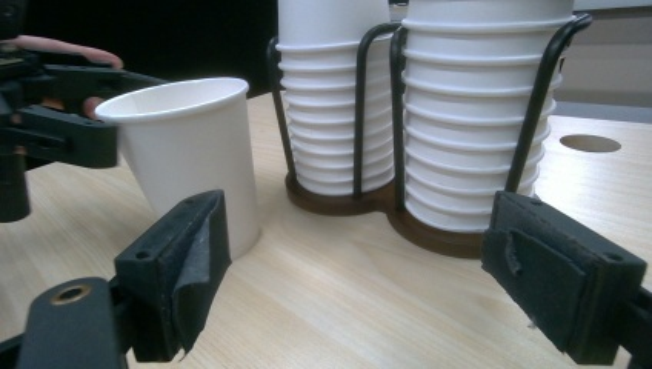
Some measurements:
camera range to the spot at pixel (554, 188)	26.3 cm
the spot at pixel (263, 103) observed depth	58.3 cm
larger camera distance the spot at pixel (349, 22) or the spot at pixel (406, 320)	the spot at pixel (349, 22)
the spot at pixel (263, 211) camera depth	27.7 cm
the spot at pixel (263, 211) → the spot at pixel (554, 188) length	23.3 cm
